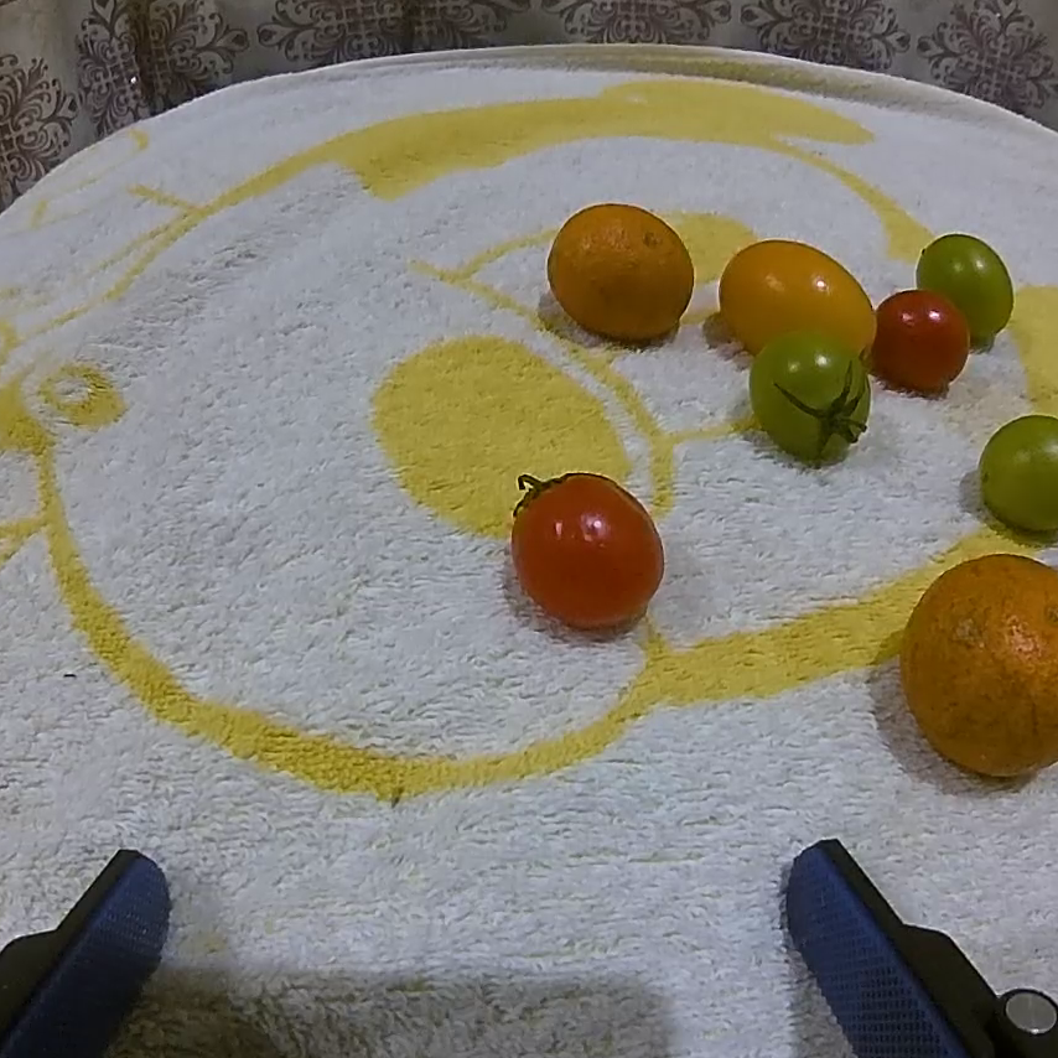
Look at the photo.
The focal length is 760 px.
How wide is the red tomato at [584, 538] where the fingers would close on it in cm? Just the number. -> 2.6
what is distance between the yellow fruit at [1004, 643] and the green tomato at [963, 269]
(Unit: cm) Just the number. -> 15.0
